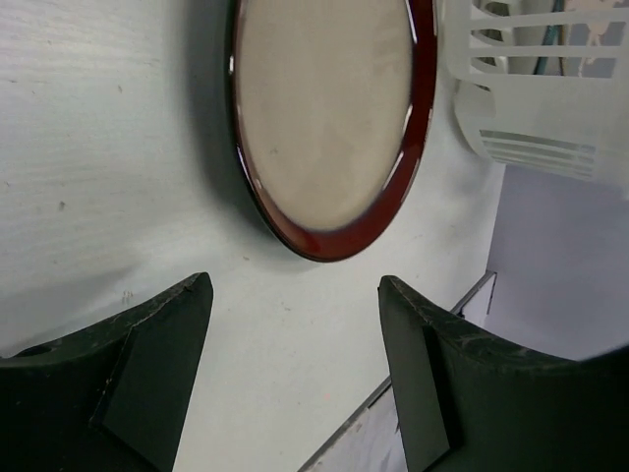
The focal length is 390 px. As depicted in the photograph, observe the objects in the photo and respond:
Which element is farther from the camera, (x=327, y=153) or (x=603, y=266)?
(x=603, y=266)

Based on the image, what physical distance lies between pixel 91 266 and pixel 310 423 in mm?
229

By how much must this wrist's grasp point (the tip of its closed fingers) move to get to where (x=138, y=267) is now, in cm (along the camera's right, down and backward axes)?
(-6.4, -0.5, -0.8)

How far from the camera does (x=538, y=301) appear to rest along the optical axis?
2.363ft

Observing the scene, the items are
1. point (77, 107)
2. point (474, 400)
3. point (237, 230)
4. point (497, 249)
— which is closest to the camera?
point (474, 400)

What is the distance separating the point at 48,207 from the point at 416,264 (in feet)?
1.155

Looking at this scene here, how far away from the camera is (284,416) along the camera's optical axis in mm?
275

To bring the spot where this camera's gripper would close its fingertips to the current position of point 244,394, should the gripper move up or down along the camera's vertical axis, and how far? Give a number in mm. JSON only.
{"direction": "down", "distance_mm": 77}

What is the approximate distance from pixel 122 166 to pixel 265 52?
0.089m

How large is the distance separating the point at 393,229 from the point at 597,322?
563mm

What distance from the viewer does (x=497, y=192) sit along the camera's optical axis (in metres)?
0.634

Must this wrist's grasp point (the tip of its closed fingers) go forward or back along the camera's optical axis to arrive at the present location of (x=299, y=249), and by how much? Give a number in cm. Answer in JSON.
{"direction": "forward", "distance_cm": 5.3}

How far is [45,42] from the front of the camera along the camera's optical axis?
0.379 feet

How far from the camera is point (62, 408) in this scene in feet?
0.205

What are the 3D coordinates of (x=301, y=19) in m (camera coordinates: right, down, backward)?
(-0.003, -0.113, -0.196)

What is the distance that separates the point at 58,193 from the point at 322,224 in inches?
5.87

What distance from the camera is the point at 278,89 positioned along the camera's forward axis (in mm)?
195

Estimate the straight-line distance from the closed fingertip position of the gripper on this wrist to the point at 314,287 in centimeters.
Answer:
11.7

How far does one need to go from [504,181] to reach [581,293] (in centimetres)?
23.8

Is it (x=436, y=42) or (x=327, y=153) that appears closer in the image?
(x=327, y=153)

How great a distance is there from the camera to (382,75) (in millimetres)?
269

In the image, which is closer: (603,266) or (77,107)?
(77,107)

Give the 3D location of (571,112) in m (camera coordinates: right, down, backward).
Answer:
(0.204, -0.098, -0.294)

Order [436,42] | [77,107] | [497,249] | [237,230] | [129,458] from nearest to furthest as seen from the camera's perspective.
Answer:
[129,458], [77,107], [237,230], [436,42], [497,249]

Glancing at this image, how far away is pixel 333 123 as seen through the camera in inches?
9.36

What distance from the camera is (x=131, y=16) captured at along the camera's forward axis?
5.22 inches

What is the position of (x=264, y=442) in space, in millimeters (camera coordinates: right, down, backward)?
(-29, 138, -263)
